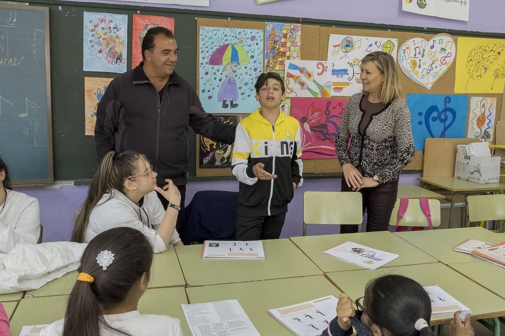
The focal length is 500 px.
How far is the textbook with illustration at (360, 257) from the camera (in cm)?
240.0
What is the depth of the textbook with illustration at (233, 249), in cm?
240.2
